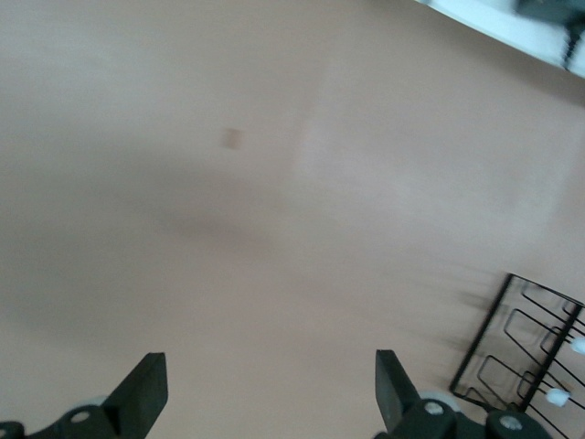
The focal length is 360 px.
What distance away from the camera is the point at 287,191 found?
1.795 feet

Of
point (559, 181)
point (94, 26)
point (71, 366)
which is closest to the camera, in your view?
point (94, 26)

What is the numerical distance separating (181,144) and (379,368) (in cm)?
47.8

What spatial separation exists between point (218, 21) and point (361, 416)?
67.2 centimetres

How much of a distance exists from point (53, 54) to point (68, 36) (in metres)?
0.034

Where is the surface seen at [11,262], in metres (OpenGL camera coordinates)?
(-0.454, -0.062, -0.561)

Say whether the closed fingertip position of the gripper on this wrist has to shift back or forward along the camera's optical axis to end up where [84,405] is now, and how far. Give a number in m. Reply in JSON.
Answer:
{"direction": "back", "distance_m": 0.055}

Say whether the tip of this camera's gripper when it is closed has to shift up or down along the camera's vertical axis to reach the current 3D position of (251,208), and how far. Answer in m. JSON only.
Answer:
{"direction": "up", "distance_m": 0.085}

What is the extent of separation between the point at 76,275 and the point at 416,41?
25.05 inches

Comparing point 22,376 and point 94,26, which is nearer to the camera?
point 94,26

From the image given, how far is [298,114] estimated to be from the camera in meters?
0.529

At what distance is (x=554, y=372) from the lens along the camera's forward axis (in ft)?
1.956

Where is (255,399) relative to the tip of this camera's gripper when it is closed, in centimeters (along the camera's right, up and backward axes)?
(-5.8, -23.8, -43.8)

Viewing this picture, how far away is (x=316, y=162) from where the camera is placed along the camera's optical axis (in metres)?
0.540

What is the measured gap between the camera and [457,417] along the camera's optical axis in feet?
0.330

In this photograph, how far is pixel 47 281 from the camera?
1.859 ft

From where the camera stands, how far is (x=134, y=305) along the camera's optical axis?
57.4 centimetres

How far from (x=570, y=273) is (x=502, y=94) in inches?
12.22

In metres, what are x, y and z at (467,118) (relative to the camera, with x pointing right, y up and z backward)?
(0.260, 0.158, -0.531)

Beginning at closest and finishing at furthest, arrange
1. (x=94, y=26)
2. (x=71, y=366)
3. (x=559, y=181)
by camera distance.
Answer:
(x=94, y=26) → (x=559, y=181) → (x=71, y=366)

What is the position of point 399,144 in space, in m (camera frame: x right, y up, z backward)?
(0.159, 0.119, -0.537)

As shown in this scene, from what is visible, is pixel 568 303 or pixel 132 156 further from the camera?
pixel 568 303

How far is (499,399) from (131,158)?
726 mm

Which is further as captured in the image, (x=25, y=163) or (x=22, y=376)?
(x=22, y=376)

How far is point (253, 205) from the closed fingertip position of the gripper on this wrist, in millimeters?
400

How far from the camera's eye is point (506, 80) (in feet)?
1.714

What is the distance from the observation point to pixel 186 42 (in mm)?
512
